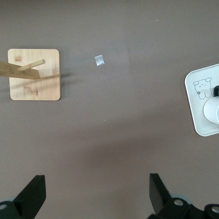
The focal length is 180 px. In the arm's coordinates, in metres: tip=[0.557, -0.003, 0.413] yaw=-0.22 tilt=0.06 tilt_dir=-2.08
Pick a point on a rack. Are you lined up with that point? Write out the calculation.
Rack: pixel (34, 75)
Where the gripper would land: (108, 111)
Gap right in the image ≈ -0.214 m
Gap up in the image ≈ 0.119 m
Image right, in the arm's axes = (cos(yaw), sin(yaw)) = (cos(-0.22), sin(-0.22)) = (0.976, -0.218)
Image up, in the arm's axes = (-sin(yaw), cos(yaw)) = (0.218, 0.976)
Move = gap right · image right + gap up · image up = -0.214 · (0.976, -0.218) + 0.119 · (0.218, 0.976) = (-0.183, 0.163) m
Goal = tip + move = (0.557, -0.003) + (-0.183, 0.163) = (0.374, 0.160) m
Length of the move = √((-0.183)² + 0.163²) = 0.245 m
Lined up (within 0.02 m)? 0.245 ≥ 0.02, so no
